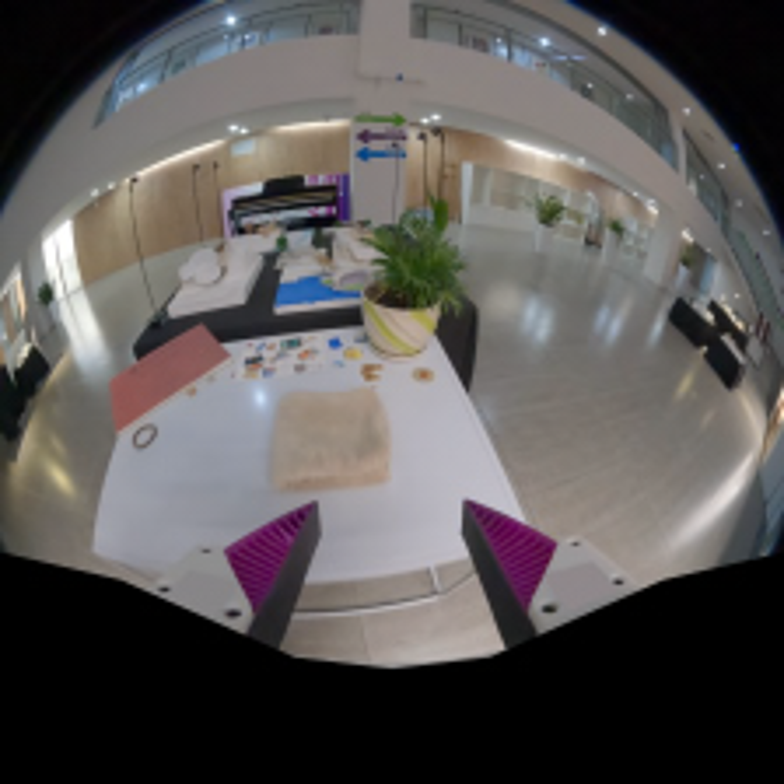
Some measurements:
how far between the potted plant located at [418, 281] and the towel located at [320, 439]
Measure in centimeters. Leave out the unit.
33
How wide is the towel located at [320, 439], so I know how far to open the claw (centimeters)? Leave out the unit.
20
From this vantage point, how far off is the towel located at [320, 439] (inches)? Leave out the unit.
20
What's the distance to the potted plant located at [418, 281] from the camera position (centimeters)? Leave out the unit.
53
